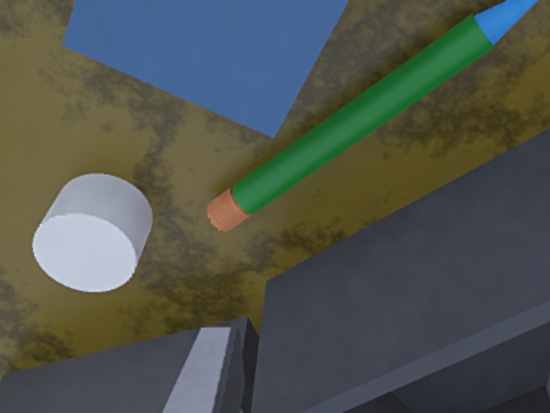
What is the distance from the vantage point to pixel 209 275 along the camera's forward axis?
10.27 inches

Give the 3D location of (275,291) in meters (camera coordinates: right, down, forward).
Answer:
(0.000, 0.033, 0.251)

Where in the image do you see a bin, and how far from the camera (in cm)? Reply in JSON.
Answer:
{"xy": [508, 279], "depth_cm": 17.8}

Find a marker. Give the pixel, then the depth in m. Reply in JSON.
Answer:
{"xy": [372, 109], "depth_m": 0.199}

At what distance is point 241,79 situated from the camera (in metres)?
0.174

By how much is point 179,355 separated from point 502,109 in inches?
6.33

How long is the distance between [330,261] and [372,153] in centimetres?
4.5

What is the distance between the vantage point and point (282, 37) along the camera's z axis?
0.166m

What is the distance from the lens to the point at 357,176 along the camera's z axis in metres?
0.228

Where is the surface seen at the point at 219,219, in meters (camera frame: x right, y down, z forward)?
(-0.020, 0.004, 0.228)

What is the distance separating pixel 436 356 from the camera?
17.8cm

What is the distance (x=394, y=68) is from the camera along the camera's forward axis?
20.2cm

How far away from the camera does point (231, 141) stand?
0.223 m

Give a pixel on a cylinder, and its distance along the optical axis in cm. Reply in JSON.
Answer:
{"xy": [93, 233], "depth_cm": 22.0}

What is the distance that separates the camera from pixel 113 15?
0.166 m
